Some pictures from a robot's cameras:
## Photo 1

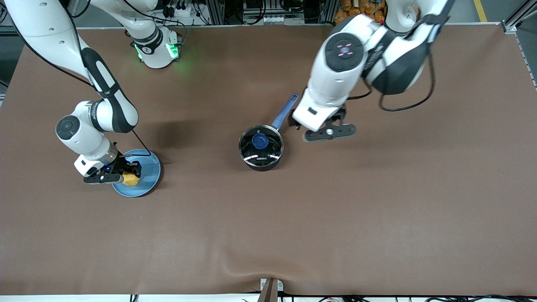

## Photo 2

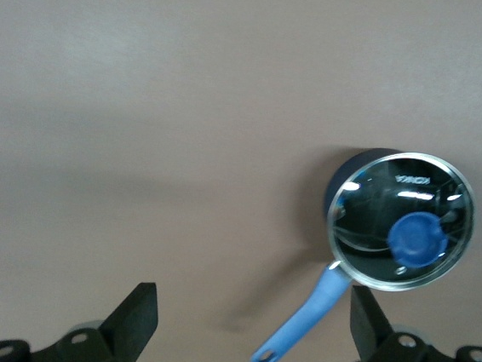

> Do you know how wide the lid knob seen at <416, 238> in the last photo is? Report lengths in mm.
Roughly 57 millimetres.
